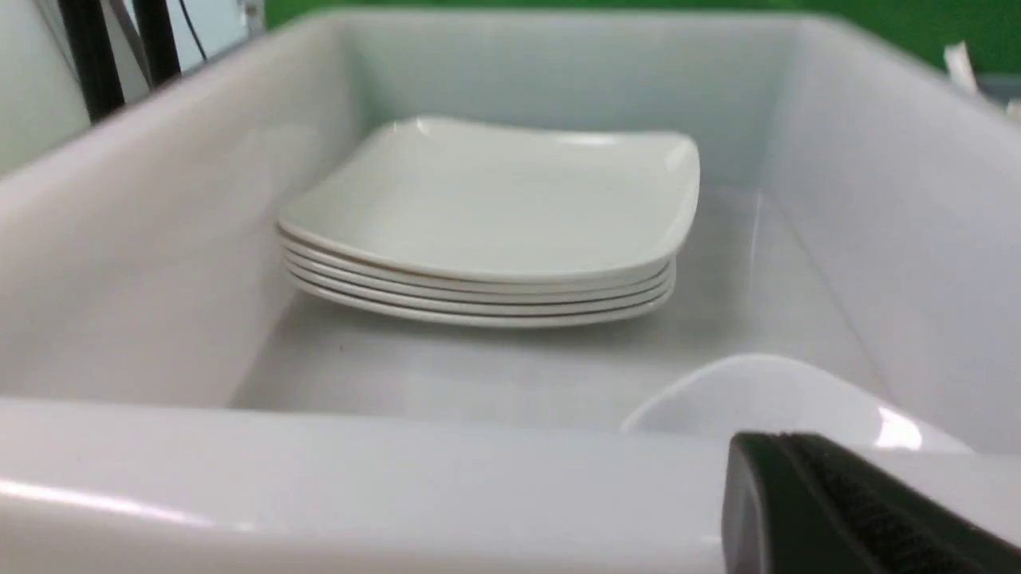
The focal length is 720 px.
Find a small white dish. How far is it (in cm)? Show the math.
Position in the image: (463, 200)
Edge pixels: (313, 190), (694, 214)
Span in the image = √((694 − 313)² + (214 − 190)²) = 382 px
Actual span ≈ 25.8 cm
Distance = focal length × actual span ÷ span in the image = 720 × 25.8 ÷ 382 = 48.6 cm
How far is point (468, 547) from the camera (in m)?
0.13
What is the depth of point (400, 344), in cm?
41.1
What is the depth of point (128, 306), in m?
0.30
